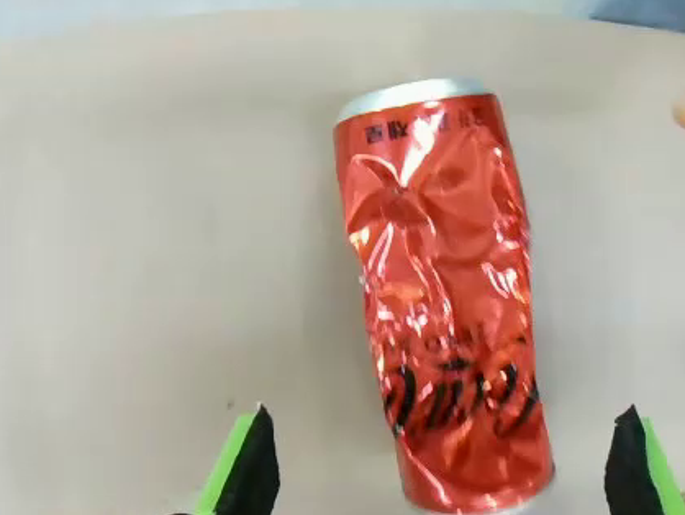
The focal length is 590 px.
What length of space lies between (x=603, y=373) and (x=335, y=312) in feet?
0.342

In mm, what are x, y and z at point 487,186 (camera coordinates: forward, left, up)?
(164, -41, 20)

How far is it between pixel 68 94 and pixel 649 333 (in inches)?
9.78

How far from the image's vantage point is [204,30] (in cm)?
21.3

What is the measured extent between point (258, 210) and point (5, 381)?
13.6 centimetres

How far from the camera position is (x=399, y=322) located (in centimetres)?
16.7

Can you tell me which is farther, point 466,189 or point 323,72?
point 323,72

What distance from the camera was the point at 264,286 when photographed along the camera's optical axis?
0.216 metres

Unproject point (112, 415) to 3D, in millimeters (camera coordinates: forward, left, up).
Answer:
(223, 94, -62)

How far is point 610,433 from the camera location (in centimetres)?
20.8

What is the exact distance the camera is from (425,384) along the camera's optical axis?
0.540 feet

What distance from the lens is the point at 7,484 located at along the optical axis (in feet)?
0.751

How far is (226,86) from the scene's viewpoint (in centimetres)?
21.4

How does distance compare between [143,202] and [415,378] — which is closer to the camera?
[415,378]

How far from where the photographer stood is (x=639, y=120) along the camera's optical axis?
202mm

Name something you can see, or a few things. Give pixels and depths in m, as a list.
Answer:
- can [446, 323]: 0.166 m

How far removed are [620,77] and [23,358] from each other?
0.265 meters

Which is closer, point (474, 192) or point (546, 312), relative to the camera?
point (474, 192)
